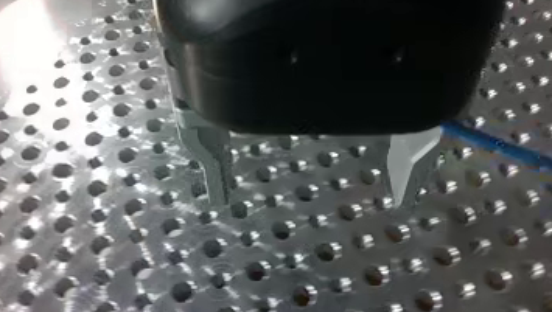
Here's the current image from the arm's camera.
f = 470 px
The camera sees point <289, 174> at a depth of 21 centimeters.
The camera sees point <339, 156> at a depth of 21 centimeters.
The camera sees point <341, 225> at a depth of 19 centimeters.
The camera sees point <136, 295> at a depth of 18 centimeters.
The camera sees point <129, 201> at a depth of 20 centimeters.
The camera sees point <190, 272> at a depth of 18 centimeters.
